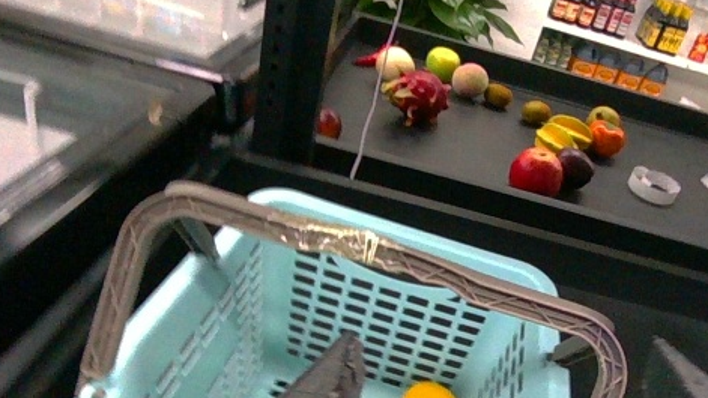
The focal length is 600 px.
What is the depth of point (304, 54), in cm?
77.5
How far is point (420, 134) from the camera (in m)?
1.196
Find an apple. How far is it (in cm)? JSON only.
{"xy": [535, 168], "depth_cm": 106.5}
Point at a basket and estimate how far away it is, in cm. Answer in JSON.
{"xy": [238, 322], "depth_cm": 51.1}
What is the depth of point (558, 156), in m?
1.132
